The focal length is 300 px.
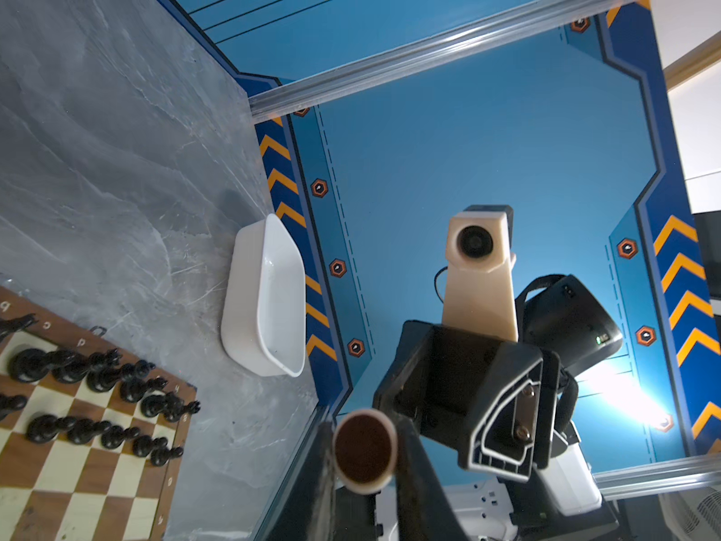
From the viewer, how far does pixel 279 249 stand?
598mm

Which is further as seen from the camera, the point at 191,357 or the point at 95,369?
the point at 191,357

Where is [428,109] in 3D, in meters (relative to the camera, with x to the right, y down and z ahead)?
(0.165, -0.365, 0.725)

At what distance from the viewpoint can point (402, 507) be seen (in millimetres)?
63

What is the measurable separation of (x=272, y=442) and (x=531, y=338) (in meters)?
0.433

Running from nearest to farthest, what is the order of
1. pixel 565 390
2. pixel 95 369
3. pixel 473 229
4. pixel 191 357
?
pixel 473 229 < pixel 95 369 < pixel 565 390 < pixel 191 357

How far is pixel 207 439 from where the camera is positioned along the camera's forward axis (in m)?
0.361

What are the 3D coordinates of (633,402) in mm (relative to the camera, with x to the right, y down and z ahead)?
(651, 293, 713)

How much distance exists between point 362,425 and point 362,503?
0.379 m

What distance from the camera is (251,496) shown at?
0.419 m

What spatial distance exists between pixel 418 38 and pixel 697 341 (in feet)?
3.000

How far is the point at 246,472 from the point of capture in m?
0.418

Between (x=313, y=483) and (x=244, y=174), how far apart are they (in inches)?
24.13

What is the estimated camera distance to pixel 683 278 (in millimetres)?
680

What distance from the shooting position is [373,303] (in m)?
0.777

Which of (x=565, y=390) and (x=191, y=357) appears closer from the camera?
(x=565, y=390)

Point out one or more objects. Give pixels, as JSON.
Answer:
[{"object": "white tray", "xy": [266, 300]}]

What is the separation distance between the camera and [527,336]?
243mm
